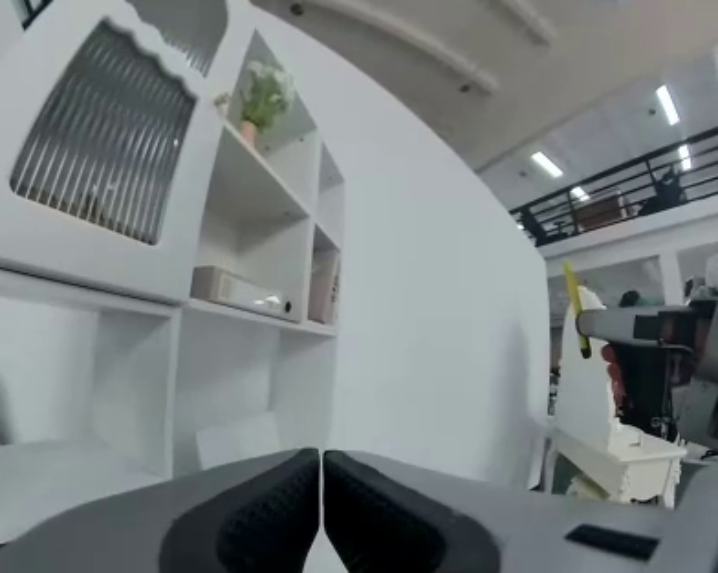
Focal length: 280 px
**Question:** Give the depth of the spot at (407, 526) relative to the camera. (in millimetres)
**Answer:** around 59 mm

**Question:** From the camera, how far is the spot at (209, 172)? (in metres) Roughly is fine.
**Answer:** around 0.37 m

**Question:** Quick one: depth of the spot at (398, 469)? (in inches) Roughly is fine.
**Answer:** around 3 in

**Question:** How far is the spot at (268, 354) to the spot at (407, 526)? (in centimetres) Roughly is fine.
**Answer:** around 106 cm

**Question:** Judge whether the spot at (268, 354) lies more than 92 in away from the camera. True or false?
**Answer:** false

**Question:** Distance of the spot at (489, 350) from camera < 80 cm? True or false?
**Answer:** false

